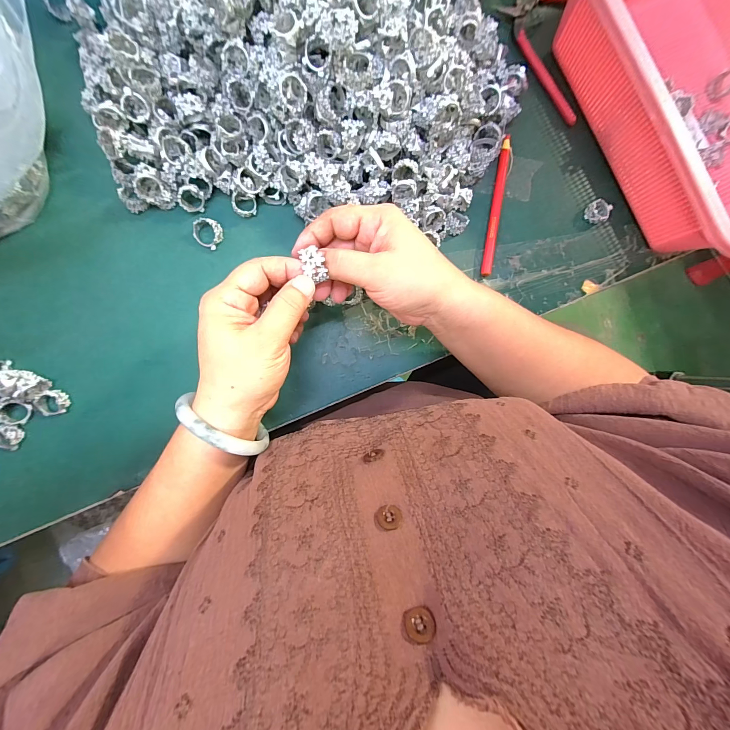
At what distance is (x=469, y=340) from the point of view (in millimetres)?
247

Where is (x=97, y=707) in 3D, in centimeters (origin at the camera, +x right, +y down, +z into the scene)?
(-12.2, 15.6, 14.8)

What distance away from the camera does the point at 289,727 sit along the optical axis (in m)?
0.117

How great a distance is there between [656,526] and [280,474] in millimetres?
190

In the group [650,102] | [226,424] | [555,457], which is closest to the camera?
[555,457]

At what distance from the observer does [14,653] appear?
0.185 metres

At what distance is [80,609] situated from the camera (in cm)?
19.3

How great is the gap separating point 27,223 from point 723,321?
1.746 m

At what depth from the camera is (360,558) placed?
0.156m

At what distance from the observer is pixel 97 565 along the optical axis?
22.0 cm

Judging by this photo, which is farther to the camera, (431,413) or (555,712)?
(431,413)

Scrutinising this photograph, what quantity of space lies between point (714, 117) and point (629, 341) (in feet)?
3.273

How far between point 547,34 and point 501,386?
36.0cm

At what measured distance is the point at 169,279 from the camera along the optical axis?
0.298 m

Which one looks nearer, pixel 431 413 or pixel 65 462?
pixel 431 413

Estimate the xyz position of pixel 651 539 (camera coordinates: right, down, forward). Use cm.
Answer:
(12.5, 7.6, 14.1)

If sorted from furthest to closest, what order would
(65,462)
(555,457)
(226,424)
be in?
(65,462), (226,424), (555,457)

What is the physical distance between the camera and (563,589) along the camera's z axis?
0.133 m

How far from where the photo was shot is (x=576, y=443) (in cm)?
18.4

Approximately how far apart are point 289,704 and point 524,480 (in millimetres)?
137

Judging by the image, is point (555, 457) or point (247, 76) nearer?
point (555, 457)

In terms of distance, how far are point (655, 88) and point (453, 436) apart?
12.09 inches

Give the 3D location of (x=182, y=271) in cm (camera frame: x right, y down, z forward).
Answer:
(-16.8, -8.6, 29.9)
